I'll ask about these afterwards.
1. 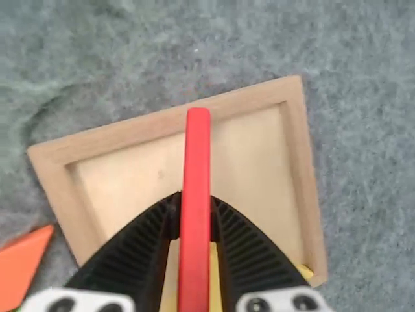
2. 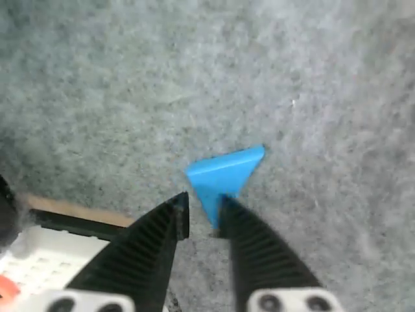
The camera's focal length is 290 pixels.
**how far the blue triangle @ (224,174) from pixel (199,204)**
0.026 m

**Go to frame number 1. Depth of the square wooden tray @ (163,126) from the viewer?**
0.127 m

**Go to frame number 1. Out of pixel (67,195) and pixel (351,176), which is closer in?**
pixel (67,195)

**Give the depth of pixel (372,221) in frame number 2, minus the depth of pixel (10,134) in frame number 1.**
0.031 m

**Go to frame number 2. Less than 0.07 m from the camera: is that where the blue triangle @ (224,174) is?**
nope

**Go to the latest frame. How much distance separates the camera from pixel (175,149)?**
0.131 m

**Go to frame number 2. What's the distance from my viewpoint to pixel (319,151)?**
0.127 m

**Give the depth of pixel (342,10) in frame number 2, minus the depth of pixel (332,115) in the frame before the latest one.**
-0.063 m

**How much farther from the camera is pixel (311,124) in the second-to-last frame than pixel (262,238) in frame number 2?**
0.059 m

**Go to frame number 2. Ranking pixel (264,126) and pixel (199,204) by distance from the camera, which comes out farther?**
pixel (199,204)

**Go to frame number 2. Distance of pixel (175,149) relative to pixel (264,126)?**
0.040 m

